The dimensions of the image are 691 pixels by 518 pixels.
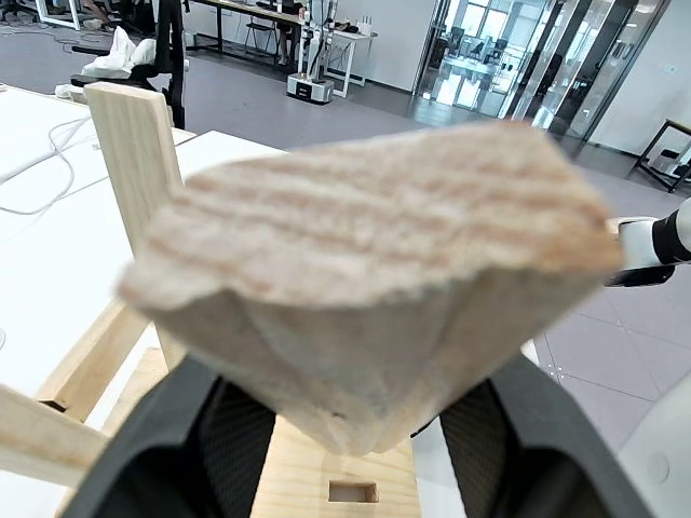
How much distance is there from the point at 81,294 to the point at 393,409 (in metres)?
0.420

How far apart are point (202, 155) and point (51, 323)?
449mm

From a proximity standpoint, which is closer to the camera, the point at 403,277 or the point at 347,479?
the point at 403,277

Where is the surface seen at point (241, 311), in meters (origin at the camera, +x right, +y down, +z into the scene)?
(-0.014, 0.004, 0.042)

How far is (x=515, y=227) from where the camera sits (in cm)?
3.9

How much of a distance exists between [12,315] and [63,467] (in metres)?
0.293

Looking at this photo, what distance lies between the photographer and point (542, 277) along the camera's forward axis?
3.7 centimetres

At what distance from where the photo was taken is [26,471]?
126 mm

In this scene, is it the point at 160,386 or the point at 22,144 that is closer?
the point at 160,386

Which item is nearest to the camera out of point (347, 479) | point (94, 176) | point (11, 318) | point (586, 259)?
point (586, 259)

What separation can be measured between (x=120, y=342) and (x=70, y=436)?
6.0 cm

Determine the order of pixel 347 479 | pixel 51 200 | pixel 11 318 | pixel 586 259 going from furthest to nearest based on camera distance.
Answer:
pixel 51 200 > pixel 11 318 > pixel 347 479 > pixel 586 259

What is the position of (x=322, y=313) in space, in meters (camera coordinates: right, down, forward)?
(-0.004, 0.004, 0.040)

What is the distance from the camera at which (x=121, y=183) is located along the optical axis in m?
0.193

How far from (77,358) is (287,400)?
15.6 centimetres

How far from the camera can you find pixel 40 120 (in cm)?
65.1

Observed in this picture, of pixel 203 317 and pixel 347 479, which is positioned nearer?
pixel 203 317

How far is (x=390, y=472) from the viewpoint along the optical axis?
0.251 meters

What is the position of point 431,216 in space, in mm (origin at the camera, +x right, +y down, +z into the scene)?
(10, -8, 41)

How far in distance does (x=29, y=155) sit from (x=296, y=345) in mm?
766

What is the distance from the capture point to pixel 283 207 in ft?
0.146

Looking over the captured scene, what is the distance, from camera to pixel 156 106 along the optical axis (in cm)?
17.5

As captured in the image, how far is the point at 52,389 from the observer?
0.485 feet
